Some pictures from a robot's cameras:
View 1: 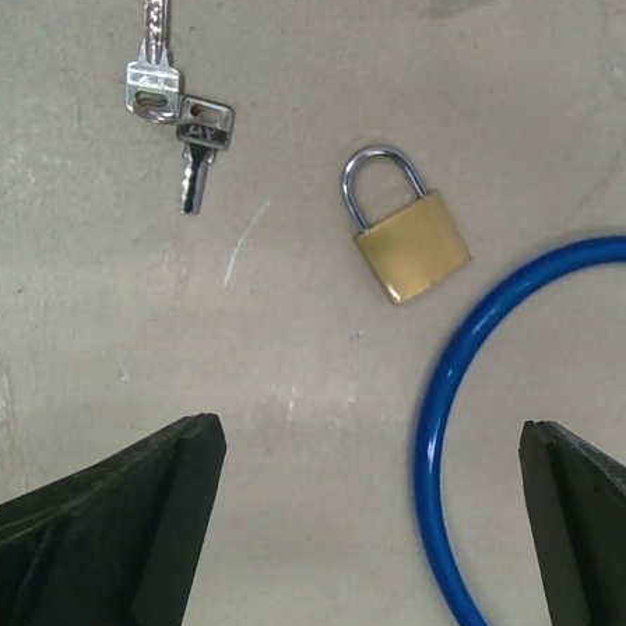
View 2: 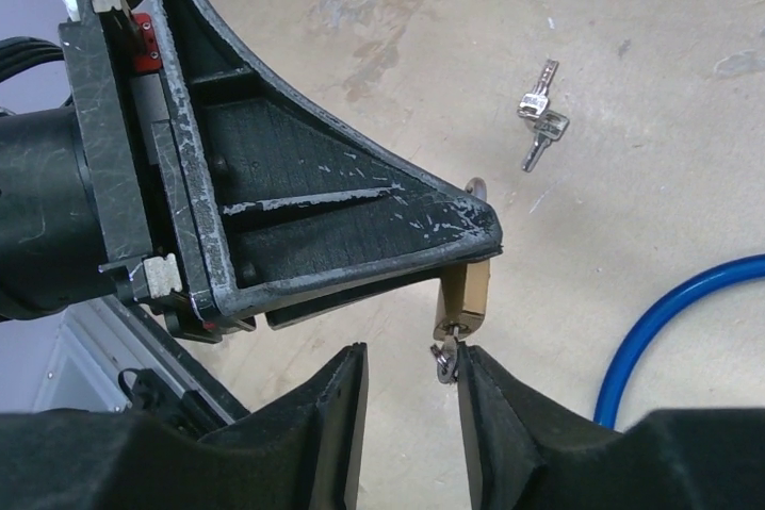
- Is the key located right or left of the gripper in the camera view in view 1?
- Left
